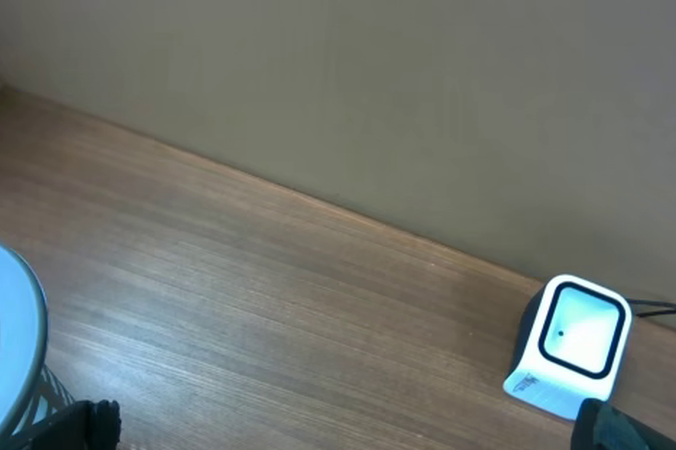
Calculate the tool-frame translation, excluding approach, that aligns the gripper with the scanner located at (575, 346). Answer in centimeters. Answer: right 23.0 cm, down 20.5 cm
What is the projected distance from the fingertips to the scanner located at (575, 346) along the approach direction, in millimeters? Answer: 302 mm
